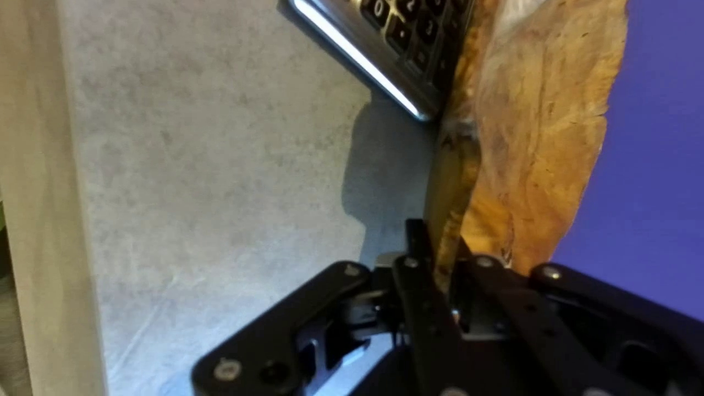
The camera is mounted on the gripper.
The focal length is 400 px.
- the point at (241,86) camera distance (m): 0.118
- which farther the point at (41,264) or the point at (271,139): point at (271,139)
- the point at (39,42) camera depth (m): 0.080
- distant one of the point at (74,170), the point at (262,192): point at (262,192)
- the point at (130,243) to the point at (39,42) dist (m): 0.047
- the point at (130,243) distance to camera (m): 0.099
- Euclidean the point at (41,264)–the point at (262,192) (m): 0.060
